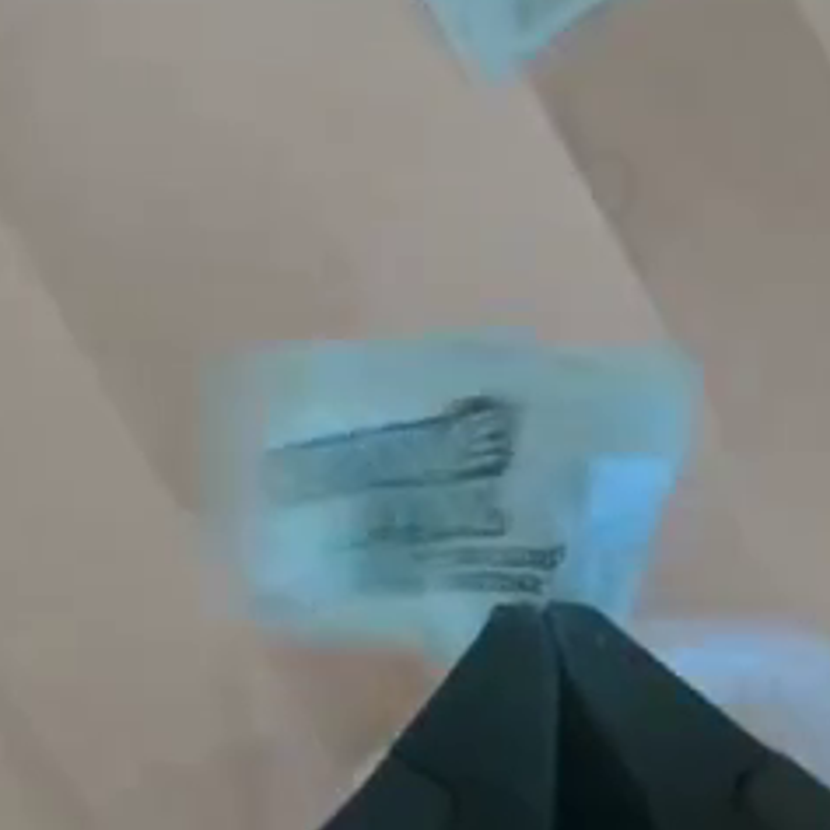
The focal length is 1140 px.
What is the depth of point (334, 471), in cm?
20.7
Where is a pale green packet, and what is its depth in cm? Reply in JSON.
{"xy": [443, 467], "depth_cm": 20.6}
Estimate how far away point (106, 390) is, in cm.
20.8
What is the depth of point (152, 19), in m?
0.202
